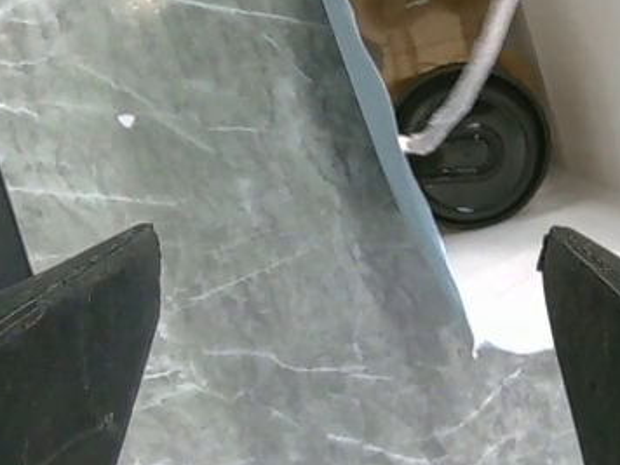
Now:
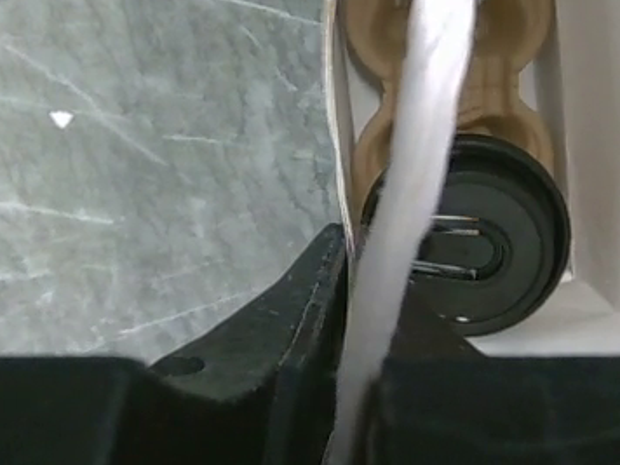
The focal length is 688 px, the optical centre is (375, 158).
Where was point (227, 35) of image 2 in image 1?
[252, 41]
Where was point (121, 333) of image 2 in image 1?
[192, 300]
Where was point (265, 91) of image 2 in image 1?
[288, 84]
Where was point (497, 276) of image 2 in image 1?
[494, 169]
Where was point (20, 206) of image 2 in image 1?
[99, 196]
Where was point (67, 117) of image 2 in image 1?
[131, 119]
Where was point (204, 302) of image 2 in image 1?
[258, 267]
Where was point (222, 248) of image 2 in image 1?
[267, 219]
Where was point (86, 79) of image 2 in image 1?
[143, 86]
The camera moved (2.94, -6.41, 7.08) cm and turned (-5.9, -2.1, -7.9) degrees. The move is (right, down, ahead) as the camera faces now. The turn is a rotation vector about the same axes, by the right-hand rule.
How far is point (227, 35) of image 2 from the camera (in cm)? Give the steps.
Match in image 1: (252, 41)
Lens distortion: small
With the camera's turn undone = (252, 41) rotated by (5.9, 2.1, 7.9) degrees = (298, -47)
Parallax in y = -47 - 35 = -82 px
Pixels from centre = -47 - 158 = -205 px
Depth = (focal length · move down - pixels from centre · move ahead) / parallax = (688 · (-6.41) - (-205) · 7.08) / (-82) = (-4410.08 - (-1451.4)) / (-82) = -2958.68 / (-82) = 36.1 cm
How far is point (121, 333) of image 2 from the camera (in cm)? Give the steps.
Match in image 1: (192, 300)
Lens distortion: small
With the camera's turn undone = (192, 300) rotated by (5.9, 2.1, 7.9) degrees = (209, 203)
Parallax in y = 203 - 333 = -130 px
Pixels from centre = 203 - 158 = 45 px
Depth = (focal length · move down - pixels from centre · move ahead) / parallax = (688 · (-6.41) - 45 · 7.08) / (-130) = (-4410.08 - 318.6) / (-130) = -4728.68 / (-130) = 36.4 cm
